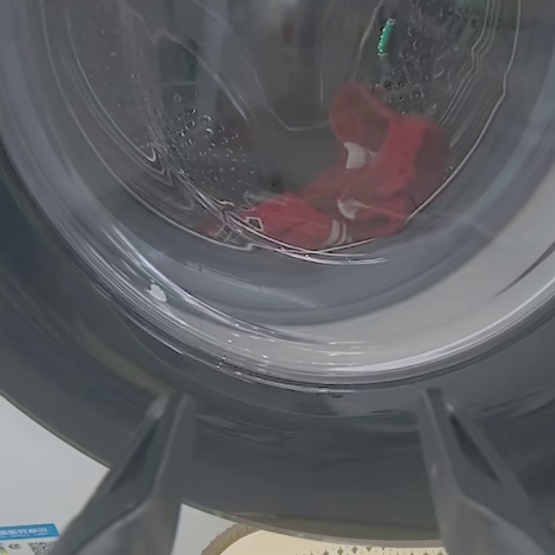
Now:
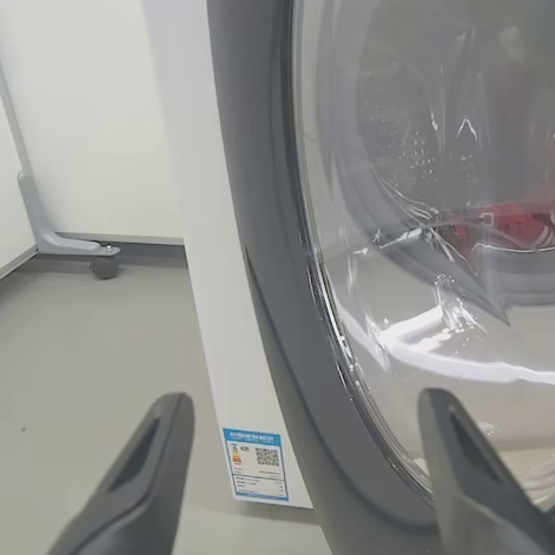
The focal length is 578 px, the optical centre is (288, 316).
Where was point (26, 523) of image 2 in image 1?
out of view
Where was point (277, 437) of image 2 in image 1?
[52, 527]
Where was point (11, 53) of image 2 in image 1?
out of view
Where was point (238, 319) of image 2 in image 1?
out of view
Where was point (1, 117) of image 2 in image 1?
out of view
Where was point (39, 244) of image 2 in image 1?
out of view
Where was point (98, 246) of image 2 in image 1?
out of view
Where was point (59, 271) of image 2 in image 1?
out of view
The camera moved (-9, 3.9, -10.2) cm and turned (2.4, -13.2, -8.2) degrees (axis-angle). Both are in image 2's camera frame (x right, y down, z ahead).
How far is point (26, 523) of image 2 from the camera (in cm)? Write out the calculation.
Match in image 1: out of view, so can't triangulate
Depth ≈ 66.1 cm
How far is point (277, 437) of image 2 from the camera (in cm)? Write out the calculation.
Match in image 1: (52, 527)
Lens distortion: small
With the camera's turn undone = (52, 527) rotated by (-2.4, 13.2, 8.2) degrees = (167, 514)
Shift in x = 167 − 277 = -110 px
Pixels from centre = 167 − 288 = -121 px
Depth = (focal length × move right − pixels from centre × move ahead) ÷ shift = (578 × (-9) − (-121) × (-10.2)) ÷ (-110) = (-5202 − 1234.2) ÷ (-110) = -6436.2 ÷ (-110) = 58.5 cm
